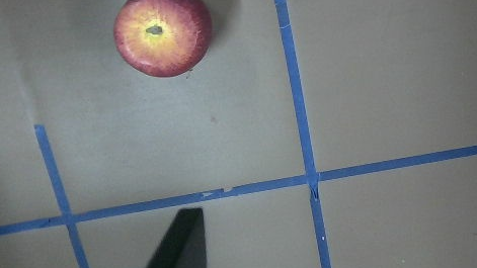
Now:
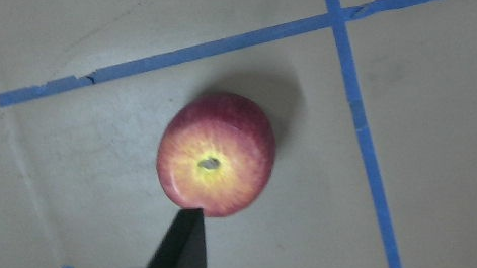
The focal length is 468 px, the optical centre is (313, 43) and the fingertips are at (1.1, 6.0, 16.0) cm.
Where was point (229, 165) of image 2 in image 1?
[170, 32]
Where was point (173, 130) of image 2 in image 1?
[128, 3]
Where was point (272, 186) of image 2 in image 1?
[210, 68]
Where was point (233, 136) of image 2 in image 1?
[174, 9]
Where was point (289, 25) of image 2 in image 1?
out of view
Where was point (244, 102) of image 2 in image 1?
out of view
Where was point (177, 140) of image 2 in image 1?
[131, 9]
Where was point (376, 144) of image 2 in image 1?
[295, 40]
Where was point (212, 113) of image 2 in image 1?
out of view
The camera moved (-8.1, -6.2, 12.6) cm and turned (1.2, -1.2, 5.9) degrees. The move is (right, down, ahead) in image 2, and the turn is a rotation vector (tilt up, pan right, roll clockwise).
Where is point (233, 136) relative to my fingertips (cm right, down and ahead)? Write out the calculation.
In image 1: (174, 9)
Lens distortion: small
With the camera's turn undone = (174, 9) rotated by (-1.2, 1.2, -5.9) degrees = (182, 33)
Shift in y = 33 - 136 = -103 px
Pixels from centre = 33 - 43 = -10 px
Depth = (focal length * move down - pixels from centre * move ahead) / shift = (468 * (-6.2) - (-10) * 12.6) / (-103) = (-2901.6 - (-126)) / (-103) = -2775.6 / (-103) = 26.9 cm
Right of the camera = (x - centre x) * depth / focal length = (233 - 313) * 26.9 / 468 = -4.6 cm
Down from the camera = (y - centre y) * depth / focal length = (136 - 43) * 26.9 / 468 = 5.3 cm
From the fingertips = (right, down, depth) - fingertips = (-4.6, 5.3, 26.9) - (1.1, 6.0, 16.0) = (-5.7, -0.7, 10.9) cm
Would closing now pinch that exact spot? no
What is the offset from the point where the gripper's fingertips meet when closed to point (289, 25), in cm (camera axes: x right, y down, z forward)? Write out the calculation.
In image 1: out of view, so can't triangulate
Estimated depth: about 28.8 cm
Right of the camera = (x - centre x) * depth / focal length = (289 - 313) * 28.8 / 468 = -1.5 cm
Down from the camera = (y - centre y) * depth / focal length = (25 - 43) * 28.8 / 468 = -1.1 cm
From the fingertips = (right, down, depth) - fingertips = (-1.5, -1.1, 28.8) - (1.1, 6.0, 16.0) = (-2.6, -7.1, 12.8) cm
Would closing now pinch that exact spot? no
